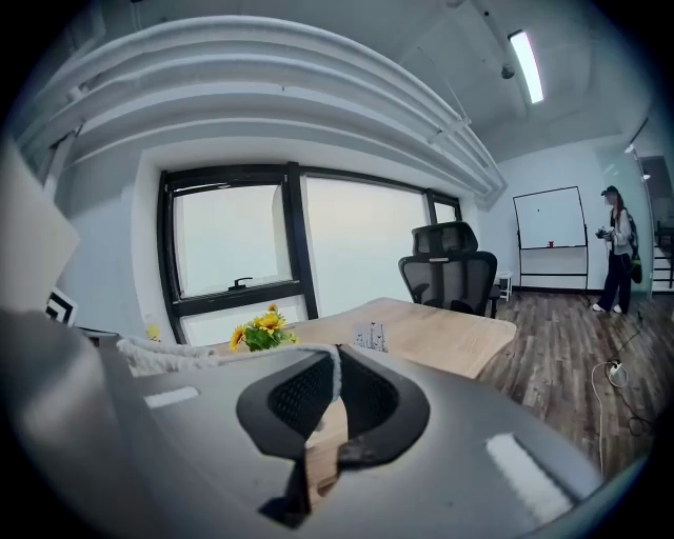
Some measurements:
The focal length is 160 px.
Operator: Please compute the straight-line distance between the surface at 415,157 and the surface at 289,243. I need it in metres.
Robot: approximately 1.377m
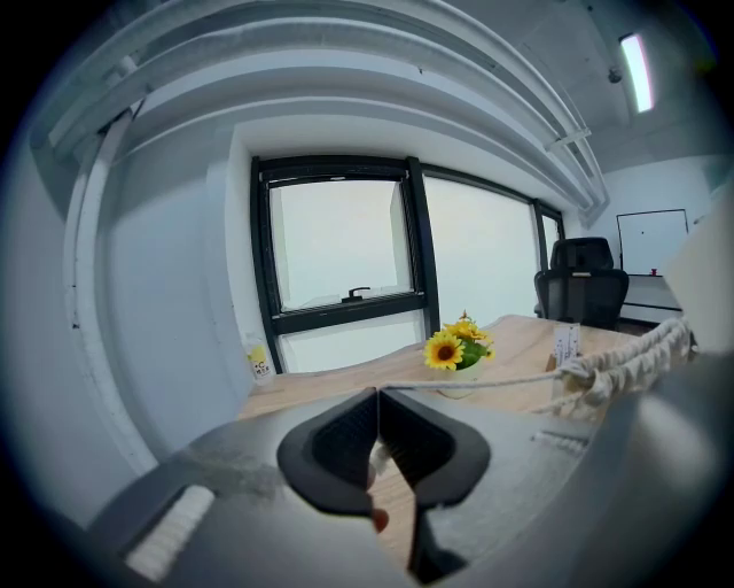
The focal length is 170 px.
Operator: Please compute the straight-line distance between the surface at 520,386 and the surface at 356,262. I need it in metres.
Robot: approximately 0.899m
